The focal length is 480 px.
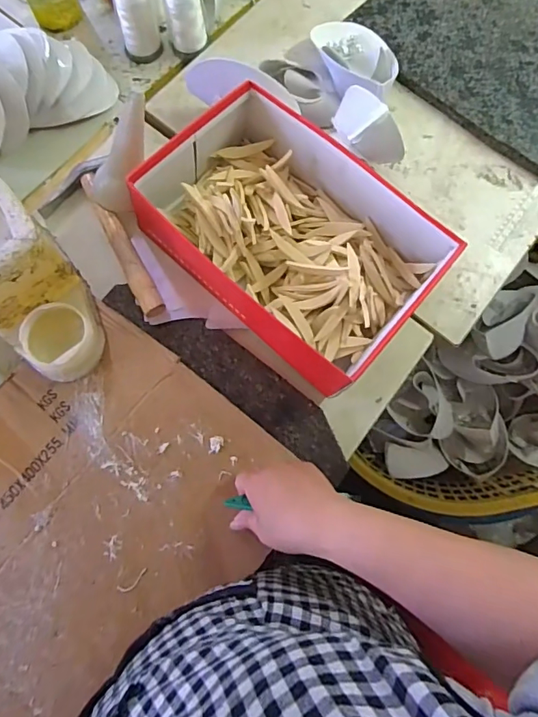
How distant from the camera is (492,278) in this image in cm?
62.8

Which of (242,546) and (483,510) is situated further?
(483,510)

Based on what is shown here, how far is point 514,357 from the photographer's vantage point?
0.87m

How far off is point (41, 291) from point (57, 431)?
154 millimetres

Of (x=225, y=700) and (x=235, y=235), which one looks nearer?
(x=225, y=700)

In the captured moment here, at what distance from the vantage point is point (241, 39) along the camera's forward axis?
654 mm

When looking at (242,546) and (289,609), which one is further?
(242,546)

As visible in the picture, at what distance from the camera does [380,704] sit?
24.6 cm

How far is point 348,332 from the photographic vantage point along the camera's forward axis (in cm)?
54.1

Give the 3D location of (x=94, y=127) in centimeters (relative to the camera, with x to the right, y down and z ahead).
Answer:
(-25.8, -34.3, 64.5)

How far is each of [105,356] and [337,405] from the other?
0.905 feet

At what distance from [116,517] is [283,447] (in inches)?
7.45

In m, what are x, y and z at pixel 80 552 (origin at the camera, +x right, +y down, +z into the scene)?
(-0.193, 0.191, 0.508)

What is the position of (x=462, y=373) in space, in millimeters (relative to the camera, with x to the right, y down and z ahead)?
(346, 18, 899)

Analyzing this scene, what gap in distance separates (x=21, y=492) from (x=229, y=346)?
0.891 ft

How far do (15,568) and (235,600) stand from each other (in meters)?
0.23

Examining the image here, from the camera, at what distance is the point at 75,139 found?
0.64m

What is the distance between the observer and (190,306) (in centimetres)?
57.3

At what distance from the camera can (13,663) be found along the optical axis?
0.49 metres

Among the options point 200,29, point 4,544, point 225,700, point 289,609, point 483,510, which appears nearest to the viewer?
point 225,700

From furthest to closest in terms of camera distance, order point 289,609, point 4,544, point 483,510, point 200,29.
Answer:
point 483,510 → point 200,29 → point 4,544 → point 289,609

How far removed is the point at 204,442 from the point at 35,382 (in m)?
0.20

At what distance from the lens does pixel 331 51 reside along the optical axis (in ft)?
2.05
